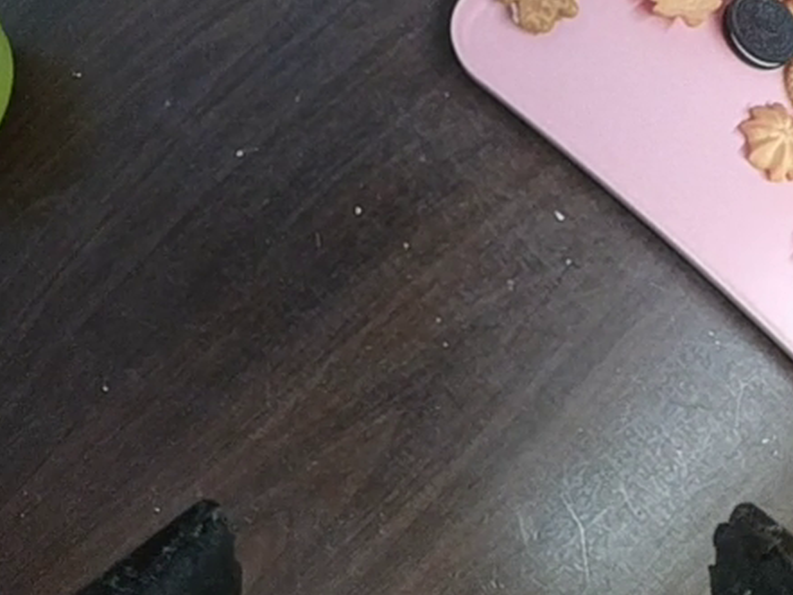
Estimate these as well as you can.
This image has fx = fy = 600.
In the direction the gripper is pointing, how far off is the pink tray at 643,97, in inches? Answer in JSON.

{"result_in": 9.0}

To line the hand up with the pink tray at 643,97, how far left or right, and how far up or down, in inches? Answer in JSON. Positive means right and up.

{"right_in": 3.3, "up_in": 1.2}

